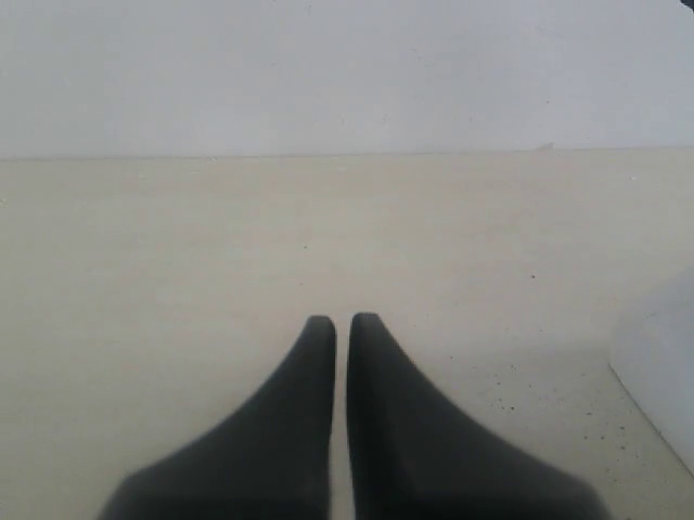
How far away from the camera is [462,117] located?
70.3cm

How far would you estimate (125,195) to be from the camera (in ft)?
1.96

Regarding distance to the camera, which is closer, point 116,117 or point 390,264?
point 390,264

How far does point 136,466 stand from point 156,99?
18.38 inches

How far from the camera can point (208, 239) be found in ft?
1.69

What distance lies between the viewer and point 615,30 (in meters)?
0.66

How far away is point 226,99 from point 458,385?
458 millimetres

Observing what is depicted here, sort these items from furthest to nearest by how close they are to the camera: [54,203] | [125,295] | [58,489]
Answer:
[54,203]
[125,295]
[58,489]

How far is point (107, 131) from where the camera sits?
664 mm

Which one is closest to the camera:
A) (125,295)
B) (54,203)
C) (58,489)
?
(58,489)

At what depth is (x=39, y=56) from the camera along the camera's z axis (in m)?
0.61

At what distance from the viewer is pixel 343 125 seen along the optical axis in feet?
2.27

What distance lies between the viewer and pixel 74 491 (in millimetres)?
291

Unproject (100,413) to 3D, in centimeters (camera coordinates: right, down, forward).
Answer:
(-15.3, 11.1, 33.7)

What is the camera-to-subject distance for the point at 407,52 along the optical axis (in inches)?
25.68

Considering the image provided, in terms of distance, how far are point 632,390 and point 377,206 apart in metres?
0.31

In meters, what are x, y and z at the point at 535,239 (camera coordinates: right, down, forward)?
(0.186, 0.004, 0.525)

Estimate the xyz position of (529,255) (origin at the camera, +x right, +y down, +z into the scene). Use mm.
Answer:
(173, 18, 501)

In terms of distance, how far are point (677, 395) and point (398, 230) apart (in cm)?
27.1

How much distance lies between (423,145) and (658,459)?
486 millimetres

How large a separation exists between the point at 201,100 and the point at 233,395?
1.381 ft

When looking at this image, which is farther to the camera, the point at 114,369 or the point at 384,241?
the point at 384,241

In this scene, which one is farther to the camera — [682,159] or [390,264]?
[682,159]
